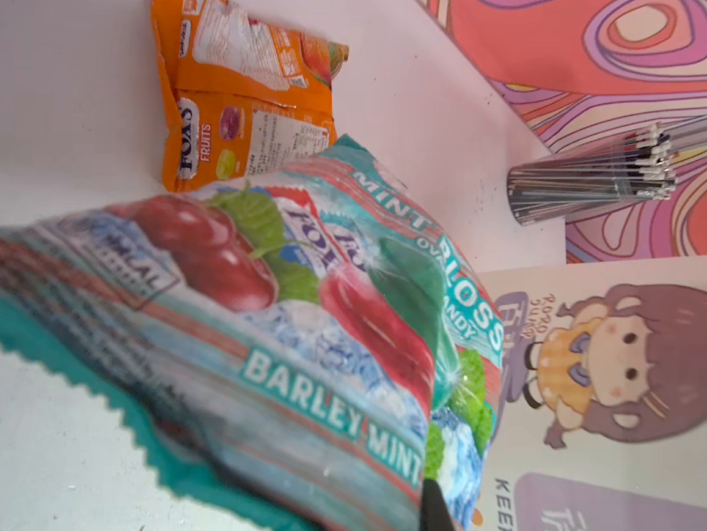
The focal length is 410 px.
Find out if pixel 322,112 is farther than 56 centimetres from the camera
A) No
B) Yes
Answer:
A
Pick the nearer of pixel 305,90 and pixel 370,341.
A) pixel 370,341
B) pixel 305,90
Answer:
A
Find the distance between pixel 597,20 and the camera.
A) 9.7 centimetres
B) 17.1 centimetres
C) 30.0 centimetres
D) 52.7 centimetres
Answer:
D
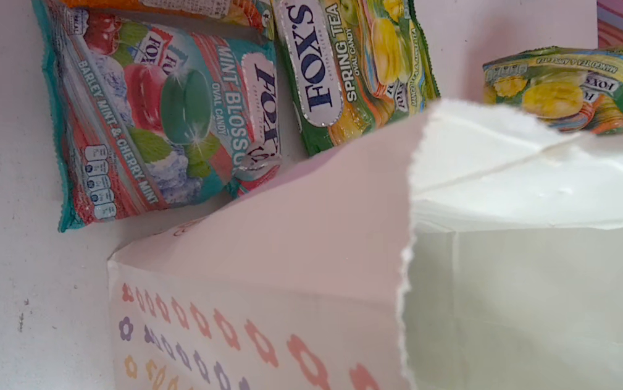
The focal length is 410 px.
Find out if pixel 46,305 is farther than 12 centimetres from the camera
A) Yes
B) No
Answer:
A
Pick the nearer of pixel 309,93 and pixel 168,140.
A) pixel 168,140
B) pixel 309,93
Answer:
A
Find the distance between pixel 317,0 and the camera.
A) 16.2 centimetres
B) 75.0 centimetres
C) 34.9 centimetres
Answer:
C
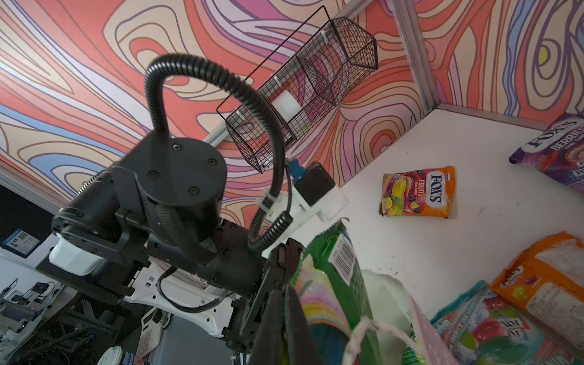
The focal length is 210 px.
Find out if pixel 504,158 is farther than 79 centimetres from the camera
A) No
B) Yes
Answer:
A
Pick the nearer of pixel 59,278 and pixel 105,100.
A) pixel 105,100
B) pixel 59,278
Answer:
B
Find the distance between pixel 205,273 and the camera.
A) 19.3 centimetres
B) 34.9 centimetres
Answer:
A
